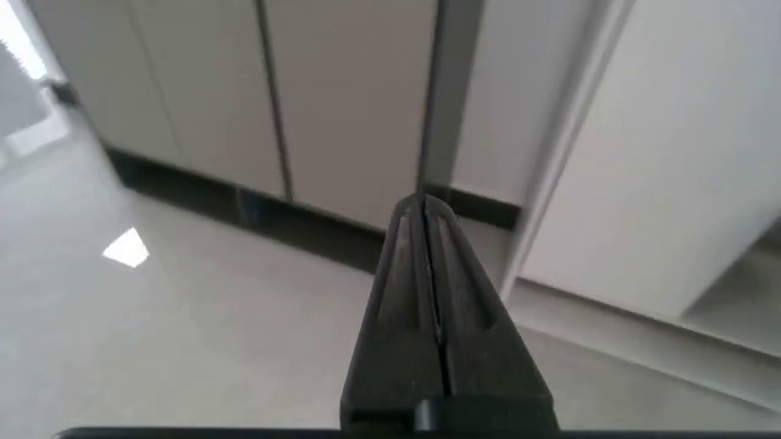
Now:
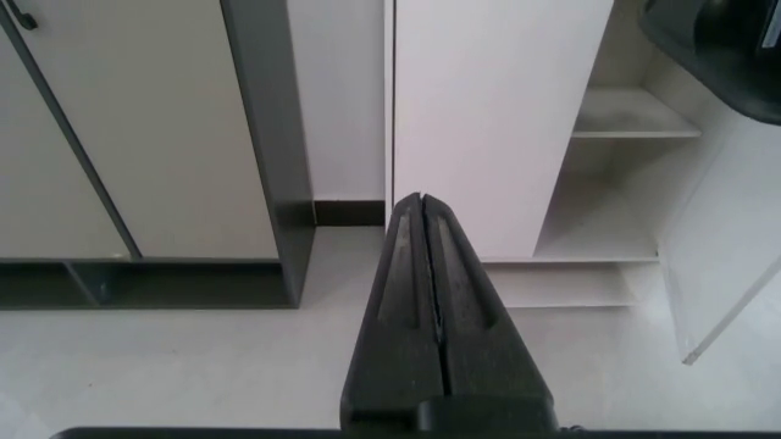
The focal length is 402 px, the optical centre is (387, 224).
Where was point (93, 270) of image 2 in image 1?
[253, 199]
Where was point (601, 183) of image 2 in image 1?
out of view
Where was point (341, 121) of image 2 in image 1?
[503, 117]
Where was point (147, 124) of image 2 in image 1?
[334, 89]
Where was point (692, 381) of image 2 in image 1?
out of view
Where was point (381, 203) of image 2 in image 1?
[515, 208]
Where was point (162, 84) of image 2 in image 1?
[359, 56]
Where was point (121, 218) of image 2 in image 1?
[287, 163]
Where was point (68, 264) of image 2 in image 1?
[238, 188]
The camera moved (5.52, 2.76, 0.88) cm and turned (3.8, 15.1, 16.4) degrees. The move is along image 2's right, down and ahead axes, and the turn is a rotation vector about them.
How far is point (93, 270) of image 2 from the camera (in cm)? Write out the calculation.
Same point in image 1: (253, 199)
Lens distortion: small
Without the rotation = (253, 199) rotated by (-3.8, -15.1, -16.4) degrees = (124, 285)
Shift in x = 124 - 93 = 31 px
Pixels from centre = 124 - 387 = -263 px
Depth = (focal length * move right - pixels from centre * move ahead) / shift = (402 * 5.52 - (-263) * 0.88) / 31 = (2219.04 - (-231.44)) / 31 = 2450.48 / 31 = 79.0 cm
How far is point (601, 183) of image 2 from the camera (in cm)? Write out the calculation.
Same point in image 1: out of view, so can't triangulate
Depth: about 89.3 cm
